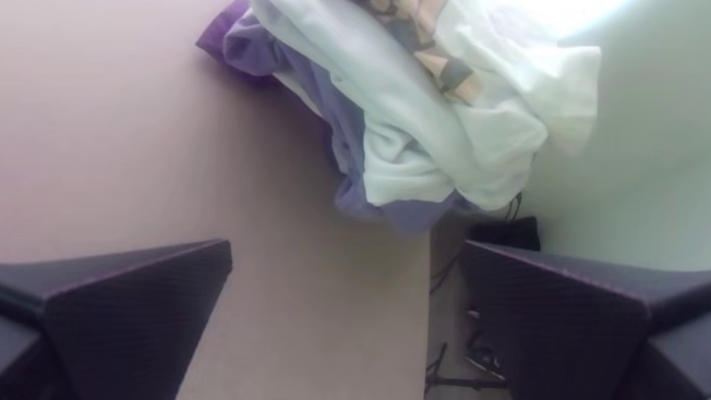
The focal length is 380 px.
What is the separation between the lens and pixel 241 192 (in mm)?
329

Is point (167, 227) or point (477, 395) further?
point (477, 395)

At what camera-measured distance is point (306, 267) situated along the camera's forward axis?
1.116 feet

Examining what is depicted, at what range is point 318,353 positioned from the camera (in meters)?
0.32

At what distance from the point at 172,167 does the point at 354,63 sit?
0.600 feet

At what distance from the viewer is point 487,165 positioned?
0.26 meters

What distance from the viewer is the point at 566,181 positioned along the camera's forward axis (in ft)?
4.05

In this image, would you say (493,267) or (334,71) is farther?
(334,71)

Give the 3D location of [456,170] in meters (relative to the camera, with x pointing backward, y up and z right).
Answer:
(-0.278, 0.021, 0.077)

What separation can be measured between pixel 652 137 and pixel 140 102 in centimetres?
127.0

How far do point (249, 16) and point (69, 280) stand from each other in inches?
10.66

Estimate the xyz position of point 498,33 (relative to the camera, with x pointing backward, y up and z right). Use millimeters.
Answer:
(-263, 131, 116)

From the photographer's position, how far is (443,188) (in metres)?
0.29

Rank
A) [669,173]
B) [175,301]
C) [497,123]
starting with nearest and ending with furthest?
1. [175,301]
2. [497,123]
3. [669,173]

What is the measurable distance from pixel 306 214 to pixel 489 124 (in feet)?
0.62

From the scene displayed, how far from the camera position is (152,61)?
313 millimetres

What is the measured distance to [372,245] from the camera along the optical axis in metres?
0.38

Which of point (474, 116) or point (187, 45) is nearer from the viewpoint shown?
point (474, 116)

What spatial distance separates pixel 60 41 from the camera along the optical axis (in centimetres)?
26.3

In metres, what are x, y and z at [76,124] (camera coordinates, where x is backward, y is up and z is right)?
(-0.261, 0.059, -0.248)

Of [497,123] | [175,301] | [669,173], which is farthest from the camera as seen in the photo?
[669,173]

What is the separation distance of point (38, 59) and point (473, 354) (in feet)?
5.26

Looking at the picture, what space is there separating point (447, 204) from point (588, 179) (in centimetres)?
117.3
